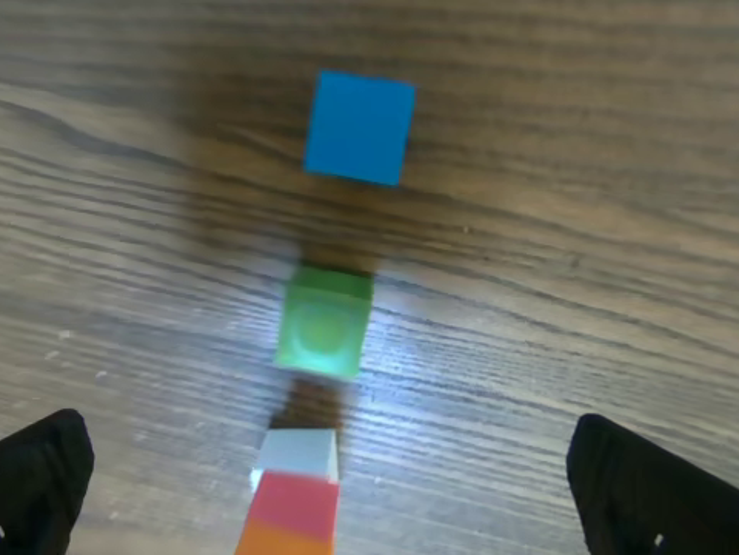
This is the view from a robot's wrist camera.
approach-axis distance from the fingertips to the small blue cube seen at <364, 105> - 65 mm
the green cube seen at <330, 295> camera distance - 145 mm
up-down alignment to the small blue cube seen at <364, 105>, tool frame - up by 52 mm
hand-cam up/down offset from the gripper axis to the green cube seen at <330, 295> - up by 2 mm
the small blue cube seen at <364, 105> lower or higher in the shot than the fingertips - higher
